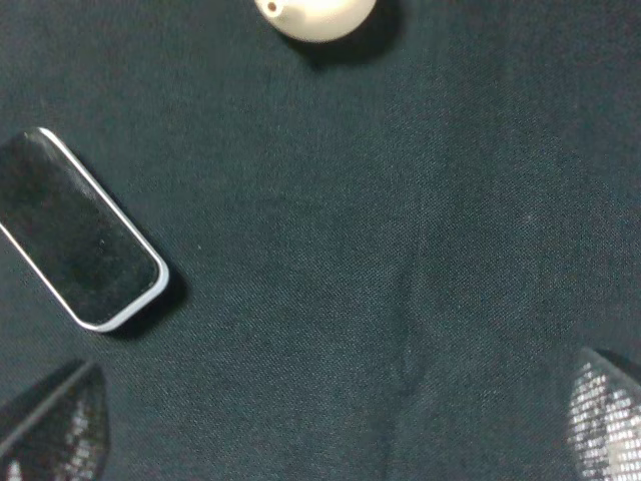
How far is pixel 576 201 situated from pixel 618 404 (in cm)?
33.5

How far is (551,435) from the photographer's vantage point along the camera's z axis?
1.239ft

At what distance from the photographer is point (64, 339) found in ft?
1.24

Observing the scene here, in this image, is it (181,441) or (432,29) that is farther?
(432,29)

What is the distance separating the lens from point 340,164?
410mm

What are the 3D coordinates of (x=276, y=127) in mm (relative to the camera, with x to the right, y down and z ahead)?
(-28, -80, 413)

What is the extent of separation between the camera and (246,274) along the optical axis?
39.0cm

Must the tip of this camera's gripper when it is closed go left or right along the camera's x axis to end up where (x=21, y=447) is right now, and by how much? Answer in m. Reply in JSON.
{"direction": "left", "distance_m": 0.049}

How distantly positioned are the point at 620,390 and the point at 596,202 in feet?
1.12

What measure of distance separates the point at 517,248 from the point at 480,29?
16.1 centimetres

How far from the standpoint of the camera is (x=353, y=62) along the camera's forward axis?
426mm

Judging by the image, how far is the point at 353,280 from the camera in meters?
0.39

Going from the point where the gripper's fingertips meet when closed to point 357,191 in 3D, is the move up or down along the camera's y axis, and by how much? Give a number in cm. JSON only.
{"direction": "up", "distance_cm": 6.6}

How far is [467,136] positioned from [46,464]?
371mm

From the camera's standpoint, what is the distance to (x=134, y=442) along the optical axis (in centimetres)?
36.4

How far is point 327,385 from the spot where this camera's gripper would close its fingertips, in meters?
0.26

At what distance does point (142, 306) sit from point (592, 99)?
336 millimetres

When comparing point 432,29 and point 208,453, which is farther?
point 432,29

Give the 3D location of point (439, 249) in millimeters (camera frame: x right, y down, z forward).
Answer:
(81, 3, 401)

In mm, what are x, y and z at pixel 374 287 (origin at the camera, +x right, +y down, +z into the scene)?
(36, 28, 391)

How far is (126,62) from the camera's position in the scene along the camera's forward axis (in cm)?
41.8

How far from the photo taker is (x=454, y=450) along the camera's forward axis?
371mm

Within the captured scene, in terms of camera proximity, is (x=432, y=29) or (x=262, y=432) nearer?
(x=262, y=432)

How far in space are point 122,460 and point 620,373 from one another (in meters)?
0.32

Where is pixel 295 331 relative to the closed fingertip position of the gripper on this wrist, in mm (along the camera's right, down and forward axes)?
(-19, 24, 263)
